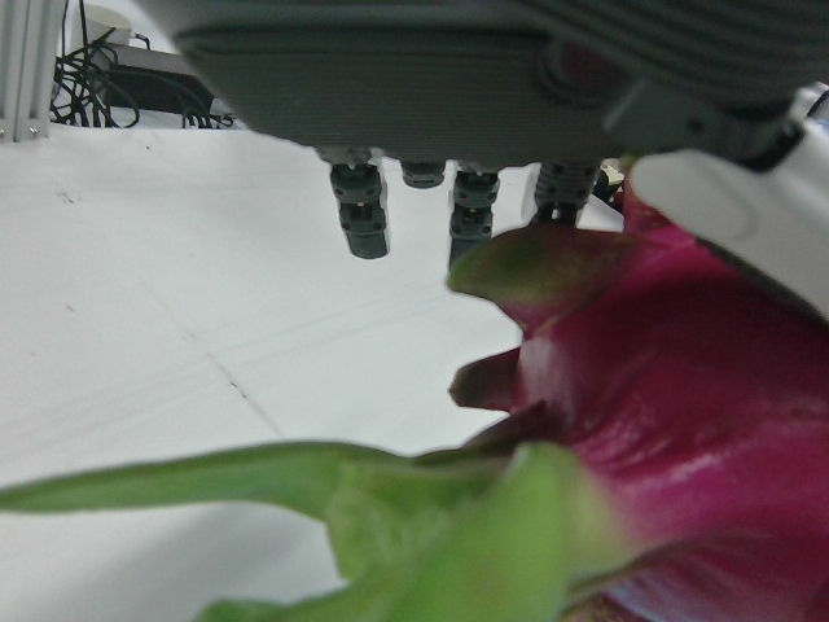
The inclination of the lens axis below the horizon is 32°.
